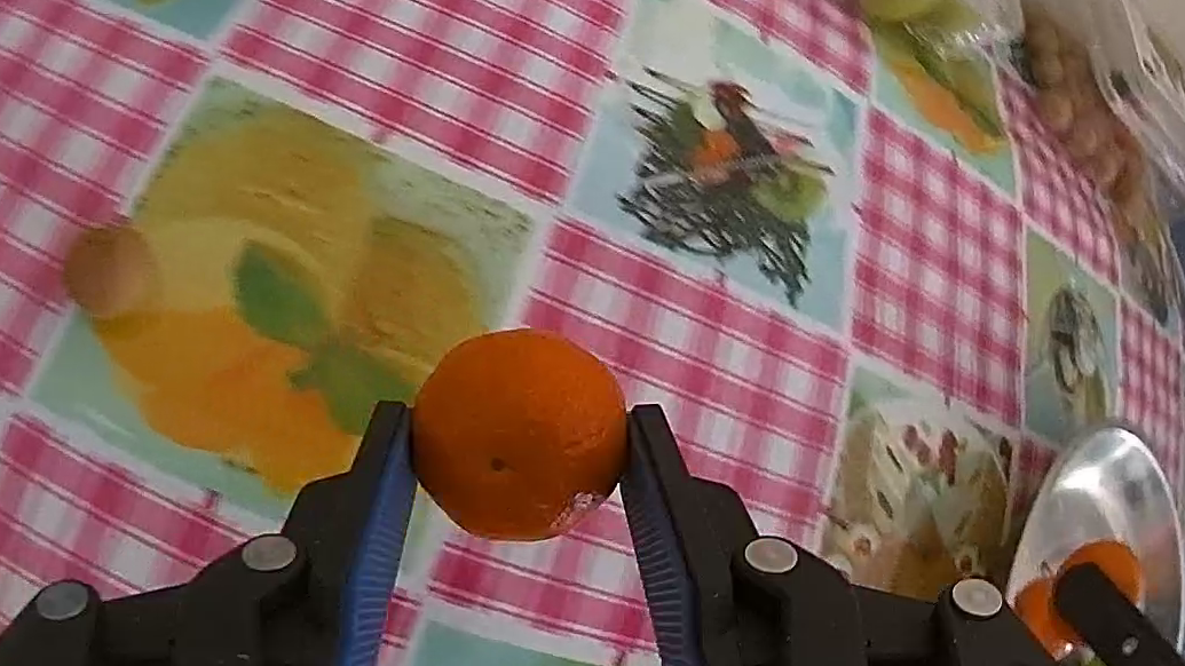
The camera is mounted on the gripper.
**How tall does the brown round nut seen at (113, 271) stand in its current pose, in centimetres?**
2.1 cm.

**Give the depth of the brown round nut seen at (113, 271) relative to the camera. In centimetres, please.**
15.9 cm.

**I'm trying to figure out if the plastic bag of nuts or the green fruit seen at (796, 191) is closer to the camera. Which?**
The green fruit.

